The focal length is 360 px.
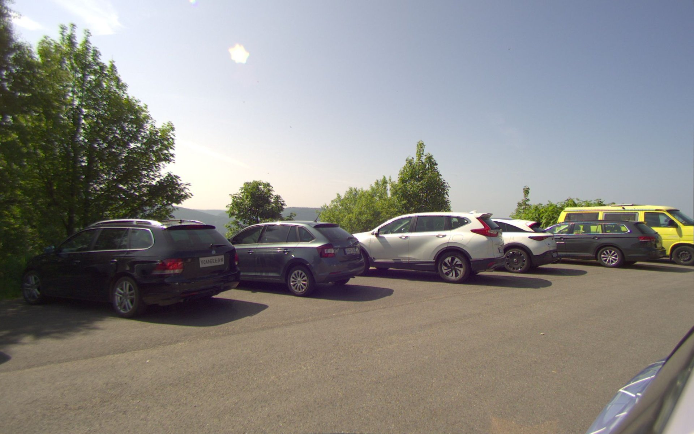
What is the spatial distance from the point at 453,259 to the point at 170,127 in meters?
13.1

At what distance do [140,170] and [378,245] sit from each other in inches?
414

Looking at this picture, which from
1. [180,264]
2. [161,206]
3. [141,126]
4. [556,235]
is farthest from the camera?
[161,206]

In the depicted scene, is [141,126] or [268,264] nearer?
[268,264]

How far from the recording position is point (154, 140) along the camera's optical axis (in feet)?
49.1

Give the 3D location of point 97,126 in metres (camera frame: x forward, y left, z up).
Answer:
(14.07, 9.60, 3.27)

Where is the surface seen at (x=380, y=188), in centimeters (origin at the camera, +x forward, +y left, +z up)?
(1935, -205, 124)

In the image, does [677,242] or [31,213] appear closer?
[31,213]

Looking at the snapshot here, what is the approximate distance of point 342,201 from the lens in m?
16.1

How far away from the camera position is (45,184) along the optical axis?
42.6ft

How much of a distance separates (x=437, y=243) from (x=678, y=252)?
31.4ft

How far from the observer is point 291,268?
23.6ft

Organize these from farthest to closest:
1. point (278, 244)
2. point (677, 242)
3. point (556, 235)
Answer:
point (677, 242) > point (556, 235) > point (278, 244)

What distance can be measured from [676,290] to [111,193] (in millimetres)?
16625

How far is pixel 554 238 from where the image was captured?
10.1 metres

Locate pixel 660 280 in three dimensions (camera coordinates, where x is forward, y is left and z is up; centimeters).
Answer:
(845, -750, -153)

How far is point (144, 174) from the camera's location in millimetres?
14048

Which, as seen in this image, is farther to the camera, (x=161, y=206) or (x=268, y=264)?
(x=161, y=206)

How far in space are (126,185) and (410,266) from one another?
41.5ft

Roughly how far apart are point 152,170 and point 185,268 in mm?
10674

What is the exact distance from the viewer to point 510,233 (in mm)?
10181

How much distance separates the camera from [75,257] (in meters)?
6.06

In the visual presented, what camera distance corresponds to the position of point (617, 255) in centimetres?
1097
